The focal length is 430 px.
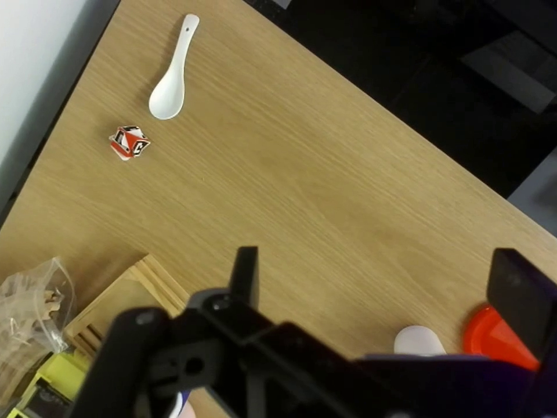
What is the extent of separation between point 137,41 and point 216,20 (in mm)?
115

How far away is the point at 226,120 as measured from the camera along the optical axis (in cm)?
58.8

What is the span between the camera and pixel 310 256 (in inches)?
23.93

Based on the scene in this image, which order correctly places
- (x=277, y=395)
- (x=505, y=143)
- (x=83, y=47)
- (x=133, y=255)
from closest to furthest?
(x=277, y=395) → (x=133, y=255) → (x=83, y=47) → (x=505, y=143)

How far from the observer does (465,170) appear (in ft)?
1.788

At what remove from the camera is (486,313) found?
57.3cm

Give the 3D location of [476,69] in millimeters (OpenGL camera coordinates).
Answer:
(568, 401, -1202)

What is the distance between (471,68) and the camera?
3.952ft

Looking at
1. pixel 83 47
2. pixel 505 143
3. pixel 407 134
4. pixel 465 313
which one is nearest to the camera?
pixel 407 134

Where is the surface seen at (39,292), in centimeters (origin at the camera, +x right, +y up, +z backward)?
(-35.1, -12.3, -64.3)

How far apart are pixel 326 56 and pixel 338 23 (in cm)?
9.7

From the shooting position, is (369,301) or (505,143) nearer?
(369,301)

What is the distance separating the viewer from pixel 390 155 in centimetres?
55.8

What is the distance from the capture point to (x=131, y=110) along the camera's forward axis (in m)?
0.610

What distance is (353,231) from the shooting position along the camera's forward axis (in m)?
0.590

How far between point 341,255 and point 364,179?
0.370 feet

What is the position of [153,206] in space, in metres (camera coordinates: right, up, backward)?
(-0.183, 0.003, -0.636)

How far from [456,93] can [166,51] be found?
94.5cm

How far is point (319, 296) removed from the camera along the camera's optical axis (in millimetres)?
619

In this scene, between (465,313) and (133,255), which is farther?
(133,255)

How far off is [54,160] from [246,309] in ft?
2.077

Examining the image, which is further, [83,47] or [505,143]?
[505,143]

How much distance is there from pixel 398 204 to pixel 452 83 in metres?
0.826
